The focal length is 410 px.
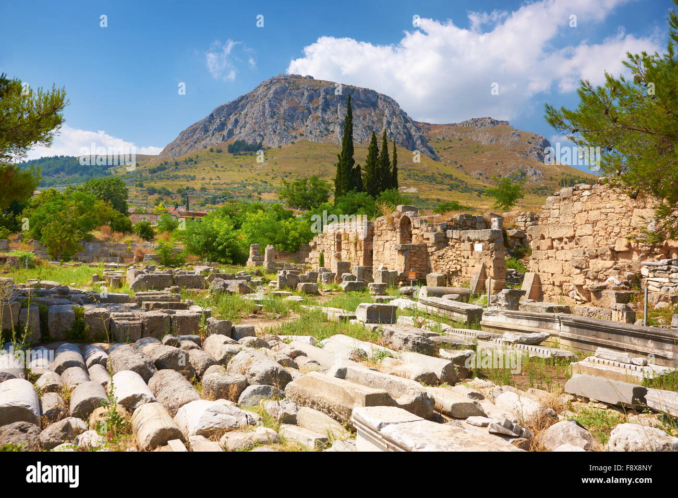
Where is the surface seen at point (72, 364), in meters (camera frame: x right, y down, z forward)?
(-3.73, 1.62, 5.74)

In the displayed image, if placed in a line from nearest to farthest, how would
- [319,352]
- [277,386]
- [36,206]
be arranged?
[277,386] → [319,352] → [36,206]

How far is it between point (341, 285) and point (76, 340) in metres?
11.6

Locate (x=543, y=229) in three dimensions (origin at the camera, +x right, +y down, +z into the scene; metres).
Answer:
(6.31, -0.60, 12.64)

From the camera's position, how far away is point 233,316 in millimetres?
10953

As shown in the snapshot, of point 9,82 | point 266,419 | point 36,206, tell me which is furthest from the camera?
point 36,206

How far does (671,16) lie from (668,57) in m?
0.69

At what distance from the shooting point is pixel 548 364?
6980 millimetres

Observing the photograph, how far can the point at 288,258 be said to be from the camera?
3056 cm

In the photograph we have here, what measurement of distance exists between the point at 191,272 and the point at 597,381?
17.1m

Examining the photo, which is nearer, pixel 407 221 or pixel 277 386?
pixel 277 386

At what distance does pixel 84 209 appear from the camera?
1294 inches

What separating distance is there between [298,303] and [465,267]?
265 inches

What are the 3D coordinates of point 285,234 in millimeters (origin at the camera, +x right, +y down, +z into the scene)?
(-3948, -1098, 30266)

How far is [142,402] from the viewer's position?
4520 mm

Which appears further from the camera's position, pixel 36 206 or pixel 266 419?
pixel 36 206

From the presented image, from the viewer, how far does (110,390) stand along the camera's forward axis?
4.40 meters

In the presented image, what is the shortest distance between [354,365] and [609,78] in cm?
772

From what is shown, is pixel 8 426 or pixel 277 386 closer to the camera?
pixel 8 426

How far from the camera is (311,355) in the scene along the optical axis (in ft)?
24.4

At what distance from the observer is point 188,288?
15.4 meters

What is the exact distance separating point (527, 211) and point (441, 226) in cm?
337
